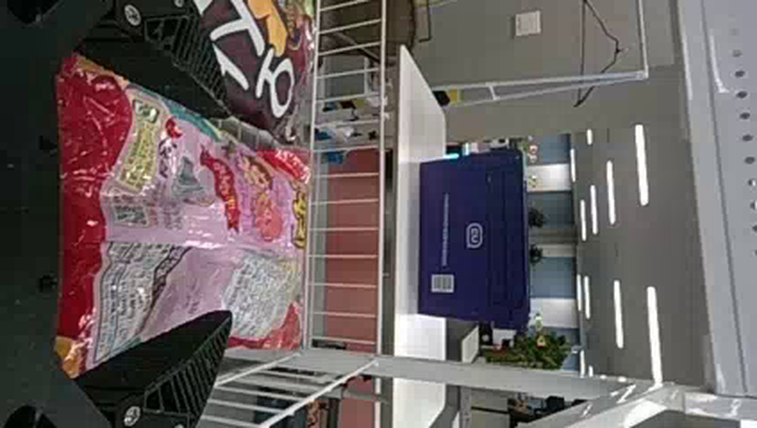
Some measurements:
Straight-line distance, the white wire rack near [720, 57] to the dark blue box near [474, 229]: 91 centimetres.
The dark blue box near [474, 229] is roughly 32 centimetres across.
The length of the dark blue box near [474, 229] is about 50 centimetres.
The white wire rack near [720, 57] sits 28 centimetres from the camera.
